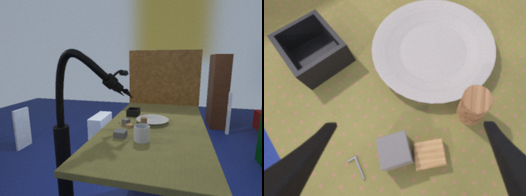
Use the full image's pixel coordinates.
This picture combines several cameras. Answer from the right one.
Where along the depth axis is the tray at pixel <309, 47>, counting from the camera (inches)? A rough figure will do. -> 15 inches
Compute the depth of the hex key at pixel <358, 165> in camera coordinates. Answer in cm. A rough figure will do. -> 31 centimetres
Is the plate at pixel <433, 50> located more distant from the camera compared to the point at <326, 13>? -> nope
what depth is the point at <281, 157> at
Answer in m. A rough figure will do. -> 0.34 metres
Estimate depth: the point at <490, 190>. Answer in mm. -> 276 millimetres
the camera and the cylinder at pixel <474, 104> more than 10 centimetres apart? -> yep
